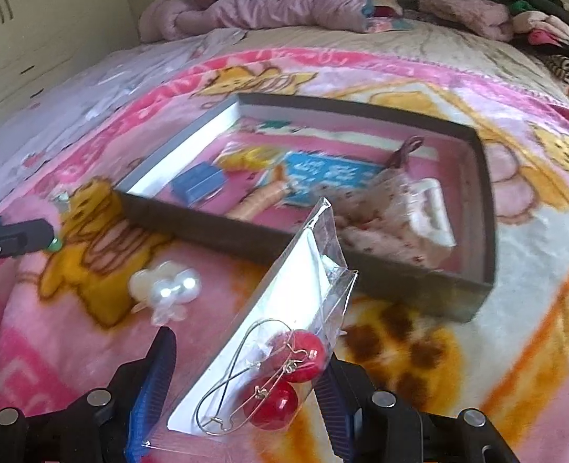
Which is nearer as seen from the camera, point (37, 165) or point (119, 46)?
point (37, 165)

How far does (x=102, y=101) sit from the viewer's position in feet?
1.934

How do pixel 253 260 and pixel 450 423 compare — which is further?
pixel 253 260

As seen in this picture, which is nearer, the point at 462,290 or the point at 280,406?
the point at 280,406

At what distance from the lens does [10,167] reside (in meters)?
0.447

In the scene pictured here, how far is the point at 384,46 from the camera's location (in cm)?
81.8

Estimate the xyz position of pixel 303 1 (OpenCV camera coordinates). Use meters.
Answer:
(0.110, -0.920, 1.057)

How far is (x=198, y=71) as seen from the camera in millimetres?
591

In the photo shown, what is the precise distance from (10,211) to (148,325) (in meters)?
0.123

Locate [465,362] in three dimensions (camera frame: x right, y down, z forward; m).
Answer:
(0.114, 0.076, 0.163)

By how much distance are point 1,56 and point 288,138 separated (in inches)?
89.61

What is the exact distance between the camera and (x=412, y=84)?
501 mm

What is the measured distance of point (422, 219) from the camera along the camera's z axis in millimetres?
215

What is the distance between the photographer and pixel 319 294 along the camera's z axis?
0.374 feet

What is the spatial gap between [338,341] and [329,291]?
0.261 ft

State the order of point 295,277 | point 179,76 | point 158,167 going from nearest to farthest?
point 295,277 < point 158,167 < point 179,76

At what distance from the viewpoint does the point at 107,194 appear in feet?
1.023

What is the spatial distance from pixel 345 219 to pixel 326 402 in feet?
0.509

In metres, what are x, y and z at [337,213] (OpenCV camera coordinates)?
(0.038, -0.013, 0.234)

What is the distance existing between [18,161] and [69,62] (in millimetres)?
2064

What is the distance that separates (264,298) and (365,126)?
30.8 centimetres

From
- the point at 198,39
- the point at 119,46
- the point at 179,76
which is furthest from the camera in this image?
the point at 119,46

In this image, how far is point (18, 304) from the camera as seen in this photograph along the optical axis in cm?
19.7
